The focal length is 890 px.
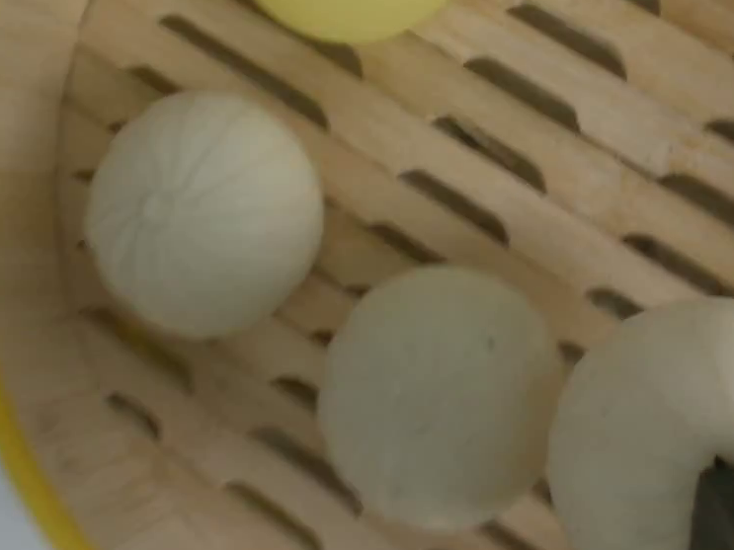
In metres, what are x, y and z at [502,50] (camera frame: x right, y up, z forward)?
(0.030, 0.050, 0.201)

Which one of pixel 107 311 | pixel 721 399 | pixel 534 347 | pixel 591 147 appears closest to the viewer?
pixel 721 399

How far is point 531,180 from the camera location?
19.9cm

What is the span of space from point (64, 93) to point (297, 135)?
0.207ft

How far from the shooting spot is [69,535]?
186mm

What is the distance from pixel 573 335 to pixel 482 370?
38 mm

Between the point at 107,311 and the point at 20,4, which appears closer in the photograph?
the point at 20,4

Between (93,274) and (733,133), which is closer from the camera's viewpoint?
(733,133)

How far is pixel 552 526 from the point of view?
7.70 inches

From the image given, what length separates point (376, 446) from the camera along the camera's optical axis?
0.174 m

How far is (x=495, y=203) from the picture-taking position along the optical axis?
7.92 inches

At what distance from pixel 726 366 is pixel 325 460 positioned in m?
0.118

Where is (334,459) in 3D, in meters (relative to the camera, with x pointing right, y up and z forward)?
(-0.007, -0.038, 0.183)

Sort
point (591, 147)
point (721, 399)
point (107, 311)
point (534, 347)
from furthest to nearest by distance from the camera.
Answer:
point (107, 311)
point (591, 147)
point (534, 347)
point (721, 399)

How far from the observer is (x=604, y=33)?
195 millimetres

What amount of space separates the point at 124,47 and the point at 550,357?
132 millimetres

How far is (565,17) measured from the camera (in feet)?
0.649

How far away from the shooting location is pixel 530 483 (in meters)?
0.175

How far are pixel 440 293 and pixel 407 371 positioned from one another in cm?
1.8

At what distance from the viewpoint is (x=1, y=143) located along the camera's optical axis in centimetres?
21.0

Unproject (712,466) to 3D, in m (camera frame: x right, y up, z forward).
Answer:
(0.042, -0.023, 0.107)

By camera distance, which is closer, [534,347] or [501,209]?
[534,347]

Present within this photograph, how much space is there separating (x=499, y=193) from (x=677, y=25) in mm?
51
